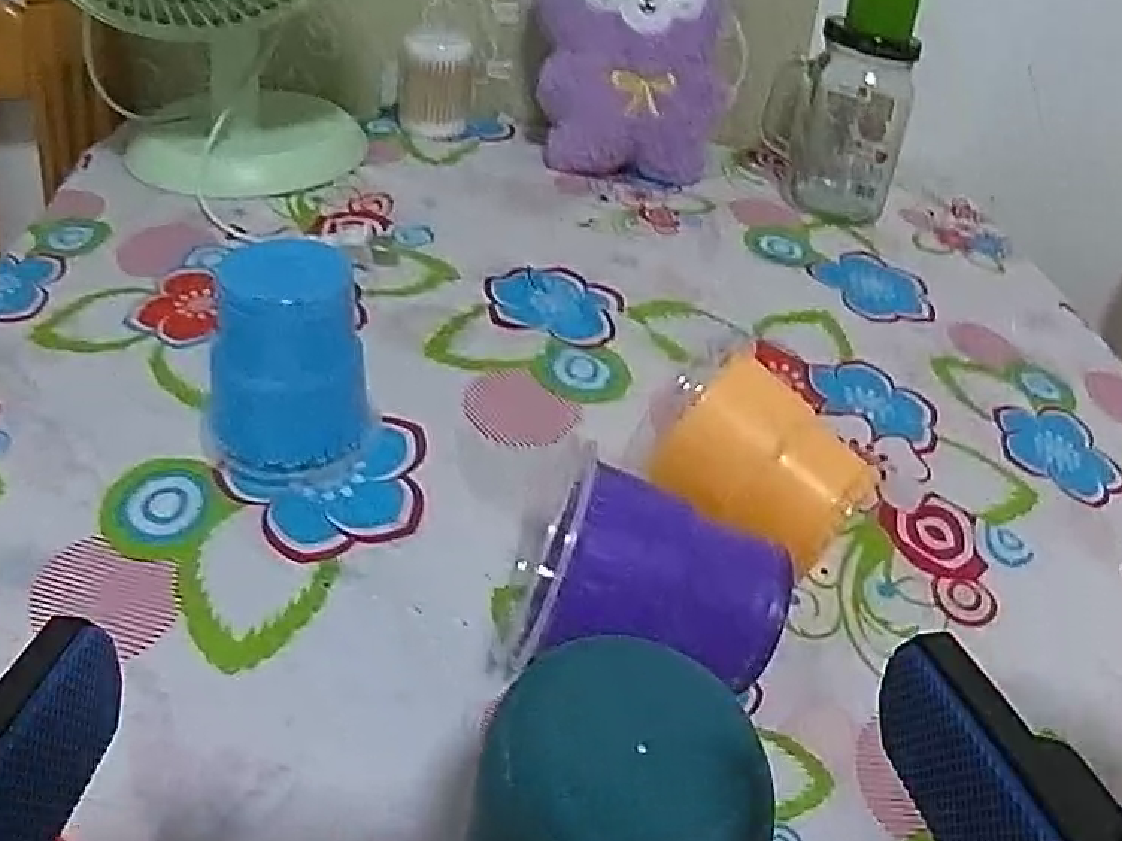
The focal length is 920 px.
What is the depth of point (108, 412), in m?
0.38
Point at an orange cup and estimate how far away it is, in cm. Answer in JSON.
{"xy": [763, 462], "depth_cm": 31.4}
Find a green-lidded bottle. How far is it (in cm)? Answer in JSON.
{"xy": [860, 99], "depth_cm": 58.4}
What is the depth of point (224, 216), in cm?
55.2
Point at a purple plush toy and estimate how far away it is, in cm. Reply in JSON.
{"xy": [634, 38], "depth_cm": 60.3}
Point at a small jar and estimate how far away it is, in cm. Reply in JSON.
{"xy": [436, 75], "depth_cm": 66.7}
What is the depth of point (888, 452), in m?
0.41
